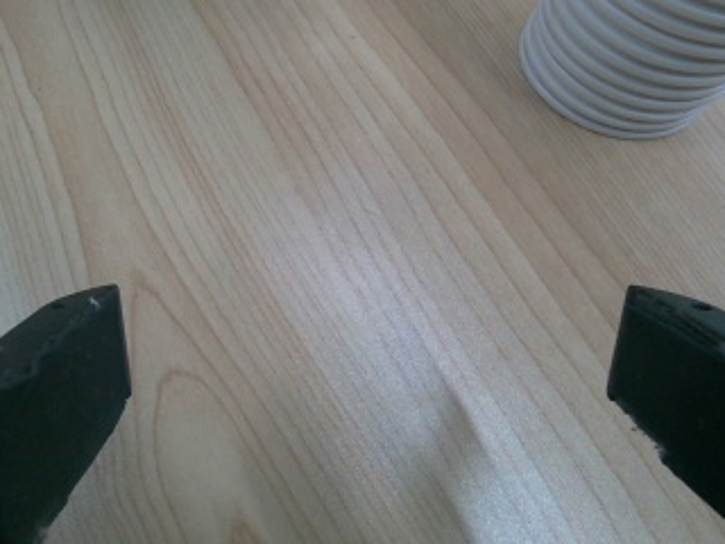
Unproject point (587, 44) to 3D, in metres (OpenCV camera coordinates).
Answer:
(0.072, -0.073, 0.162)

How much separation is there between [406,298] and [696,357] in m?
0.082

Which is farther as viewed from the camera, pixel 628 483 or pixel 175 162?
pixel 175 162

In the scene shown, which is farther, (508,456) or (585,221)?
(585,221)

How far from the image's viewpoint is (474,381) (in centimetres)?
14.1

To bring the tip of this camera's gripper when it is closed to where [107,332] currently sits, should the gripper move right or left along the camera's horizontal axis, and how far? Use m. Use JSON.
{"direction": "left", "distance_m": 0.042}

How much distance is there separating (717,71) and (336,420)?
15.5 cm

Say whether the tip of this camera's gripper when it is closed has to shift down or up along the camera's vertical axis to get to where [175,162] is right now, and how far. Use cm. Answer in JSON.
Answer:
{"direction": "up", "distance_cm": 4.2}

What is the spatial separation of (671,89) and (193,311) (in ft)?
0.536

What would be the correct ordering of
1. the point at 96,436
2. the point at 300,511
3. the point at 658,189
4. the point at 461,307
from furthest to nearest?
the point at 658,189 > the point at 461,307 > the point at 300,511 > the point at 96,436

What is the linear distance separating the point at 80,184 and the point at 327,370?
0.319ft

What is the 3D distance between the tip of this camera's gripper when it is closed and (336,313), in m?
0.032

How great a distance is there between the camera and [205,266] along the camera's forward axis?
143mm

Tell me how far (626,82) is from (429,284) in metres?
0.091

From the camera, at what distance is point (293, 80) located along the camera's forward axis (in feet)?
0.578

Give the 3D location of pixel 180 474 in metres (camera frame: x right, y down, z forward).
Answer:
(-0.046, 0.051, 0.120)

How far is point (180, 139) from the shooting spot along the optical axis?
16.0 cm

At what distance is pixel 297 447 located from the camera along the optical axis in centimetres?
12.7

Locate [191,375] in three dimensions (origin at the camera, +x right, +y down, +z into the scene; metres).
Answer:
(-0.046, 0.028, 0.130)

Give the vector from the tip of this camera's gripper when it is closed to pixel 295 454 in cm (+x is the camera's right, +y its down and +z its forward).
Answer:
(-1.7, 4.1, 1.3)

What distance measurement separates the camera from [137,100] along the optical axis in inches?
6.46

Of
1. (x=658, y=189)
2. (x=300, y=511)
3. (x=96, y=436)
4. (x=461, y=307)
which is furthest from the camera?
(x=658, y=189)

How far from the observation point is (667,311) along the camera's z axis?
0.261ft

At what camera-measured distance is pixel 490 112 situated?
0.596 ft

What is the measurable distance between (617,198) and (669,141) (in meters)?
0.036

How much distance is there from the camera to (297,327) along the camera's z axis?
0.458 feet
